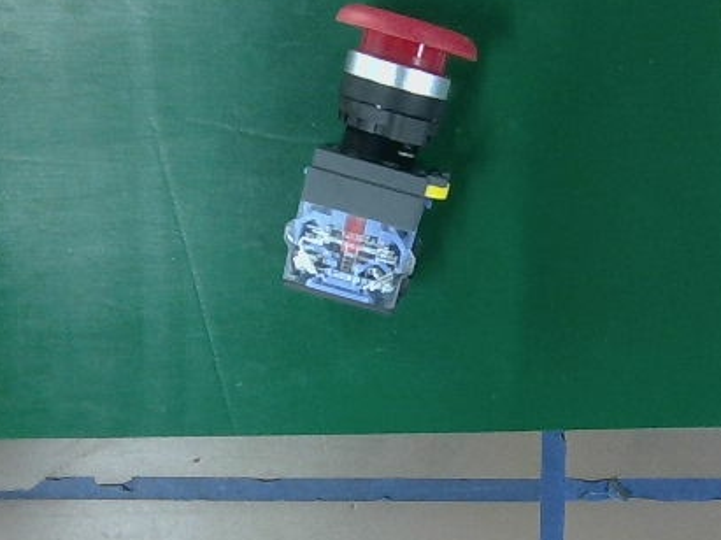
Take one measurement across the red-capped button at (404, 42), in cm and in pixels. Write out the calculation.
Actual size ≈ 1.2 cm
Edge pixels: (399, 61), (412, 18)
Apparent size = √((412 - 399)² + (61 - 18)²) = 45 px
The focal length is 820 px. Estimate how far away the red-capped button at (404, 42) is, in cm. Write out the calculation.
Depth = focal length × actual size / apparent size = 820 × 1.2 / 45 = 21.9 cm
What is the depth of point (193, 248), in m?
0.25
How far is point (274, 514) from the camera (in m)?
0.34
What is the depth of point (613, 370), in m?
0.25
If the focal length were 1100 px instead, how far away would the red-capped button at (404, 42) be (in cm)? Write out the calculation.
Depth = focal length × actual size / apparent size = 1100 × 1.2 / 45 = 29.3 cm
